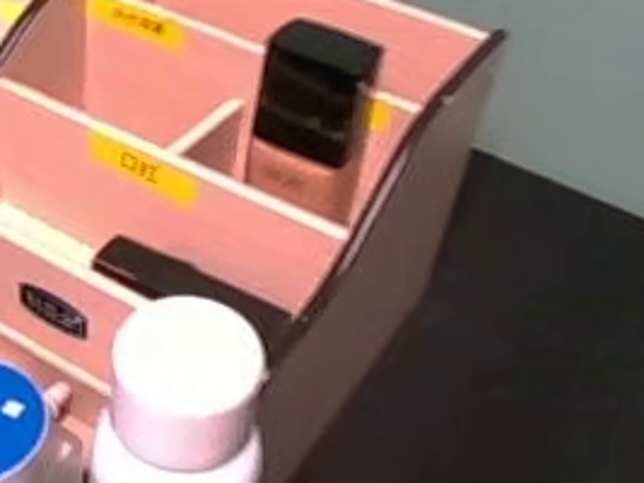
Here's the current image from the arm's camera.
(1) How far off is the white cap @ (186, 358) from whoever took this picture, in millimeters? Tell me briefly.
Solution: The white cap @ (186, 358) has a depth from the camera of 219 mm.
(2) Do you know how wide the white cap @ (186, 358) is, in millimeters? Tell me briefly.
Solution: The white cap @ (186, 358) has a width of 33 mm.
